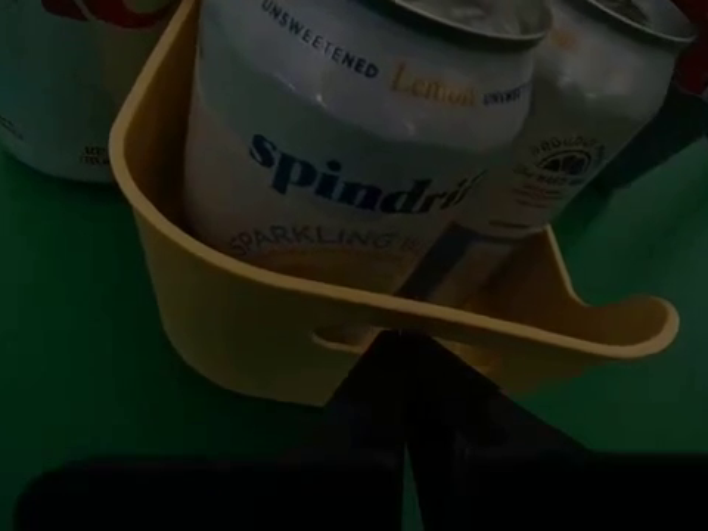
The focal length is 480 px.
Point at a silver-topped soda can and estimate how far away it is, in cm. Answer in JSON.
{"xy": [359, 108], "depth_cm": 8.4}
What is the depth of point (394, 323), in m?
0.100
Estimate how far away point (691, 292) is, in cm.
28.9
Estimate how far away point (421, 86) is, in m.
0.086
